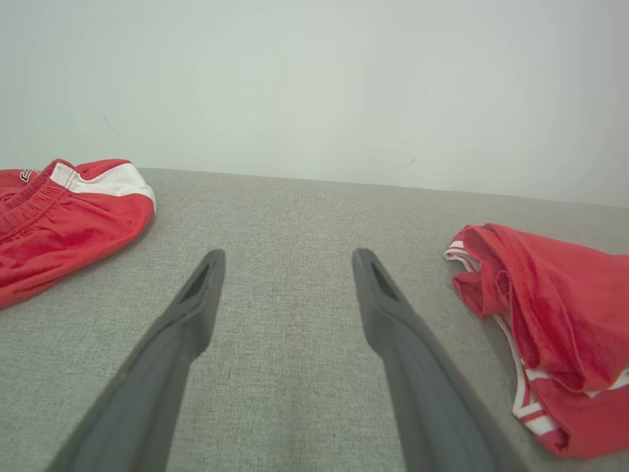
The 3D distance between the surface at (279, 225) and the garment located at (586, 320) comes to 0.252 m.
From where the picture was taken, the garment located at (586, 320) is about 0.206 m away.
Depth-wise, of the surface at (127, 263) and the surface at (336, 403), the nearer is the surface at (336, 403).
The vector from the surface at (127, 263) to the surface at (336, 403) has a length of 0.202 m.
